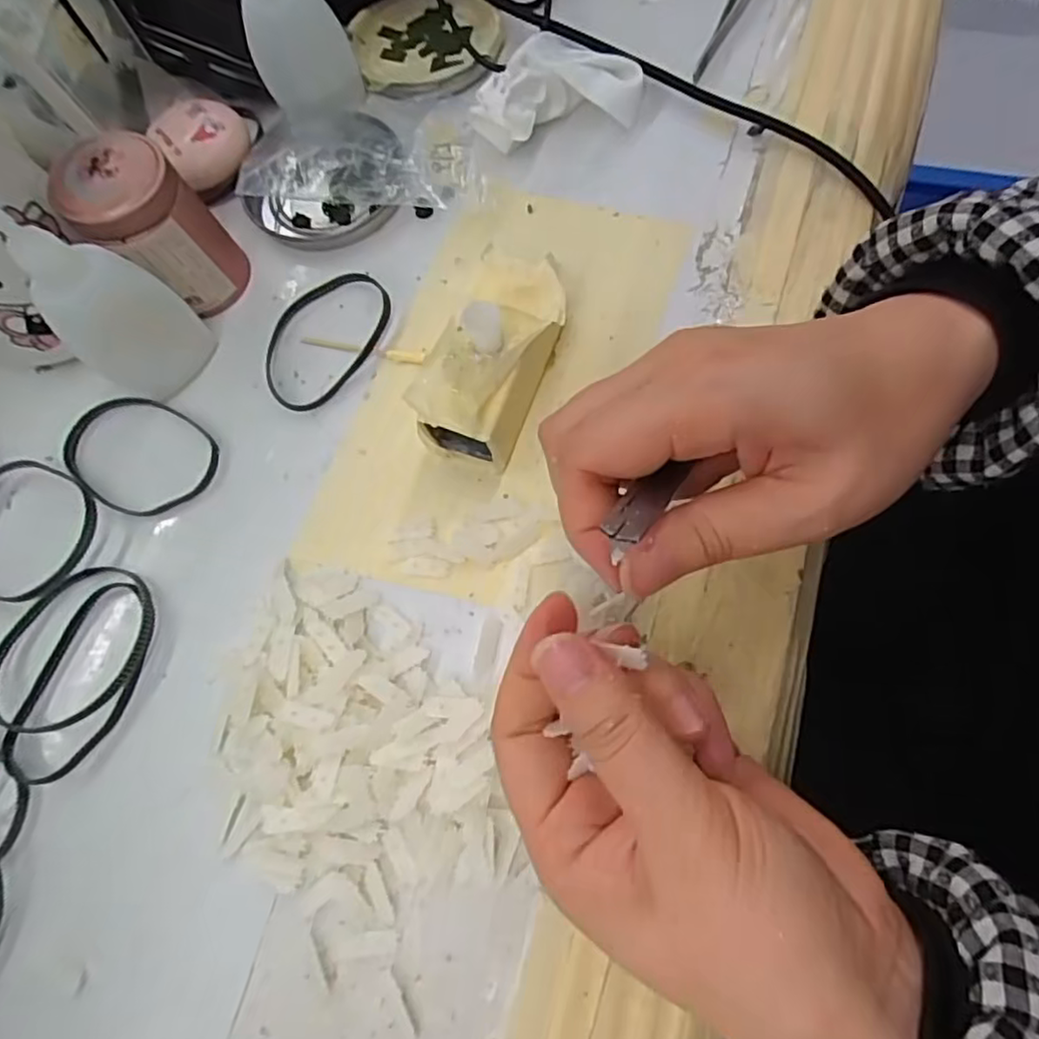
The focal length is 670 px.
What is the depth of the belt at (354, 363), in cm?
29.9
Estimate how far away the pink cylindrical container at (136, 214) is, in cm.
28.5
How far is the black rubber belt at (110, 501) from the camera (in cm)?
28.4
